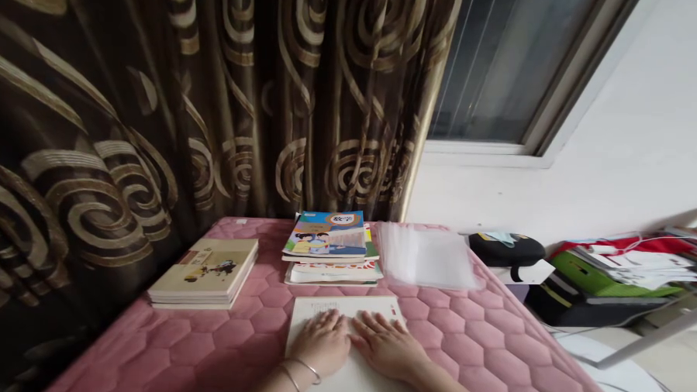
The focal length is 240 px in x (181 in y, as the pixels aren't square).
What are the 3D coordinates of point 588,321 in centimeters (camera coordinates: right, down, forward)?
(112.8, 78.2, 108.0)

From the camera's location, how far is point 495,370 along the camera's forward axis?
341mm

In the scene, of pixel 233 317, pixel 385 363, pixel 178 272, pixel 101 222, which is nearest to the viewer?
pixel 385 363

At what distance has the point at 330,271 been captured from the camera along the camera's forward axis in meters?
0.530

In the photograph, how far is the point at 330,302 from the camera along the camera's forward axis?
1.509 ft

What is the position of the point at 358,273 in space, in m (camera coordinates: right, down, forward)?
(0.022, 0.235, 0.531)

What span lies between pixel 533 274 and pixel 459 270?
0.709 m

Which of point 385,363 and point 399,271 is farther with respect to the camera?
point 399,271

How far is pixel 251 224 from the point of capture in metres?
0.783

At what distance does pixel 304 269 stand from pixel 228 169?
1.484ft

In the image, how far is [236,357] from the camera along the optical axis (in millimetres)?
329

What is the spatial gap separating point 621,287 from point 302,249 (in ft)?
4.534

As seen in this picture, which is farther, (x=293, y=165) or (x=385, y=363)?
(x=293, y=165)

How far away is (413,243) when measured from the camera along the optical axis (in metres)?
0.666

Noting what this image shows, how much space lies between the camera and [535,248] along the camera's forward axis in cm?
97.8

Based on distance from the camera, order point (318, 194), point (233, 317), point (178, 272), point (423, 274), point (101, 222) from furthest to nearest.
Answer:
point (318, 194), point (423, 274), point (178, 272), point (233, 317), point (101, 222)

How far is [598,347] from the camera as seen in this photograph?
95.3 cm

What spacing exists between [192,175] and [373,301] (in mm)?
591

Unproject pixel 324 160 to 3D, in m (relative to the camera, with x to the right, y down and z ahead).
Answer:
(-0.075, -0.138, 0.764)

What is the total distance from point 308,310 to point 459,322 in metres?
0.293

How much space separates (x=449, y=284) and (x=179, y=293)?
1.847 feet

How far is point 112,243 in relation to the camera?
1.266 feet

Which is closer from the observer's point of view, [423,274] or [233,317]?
[233,317]
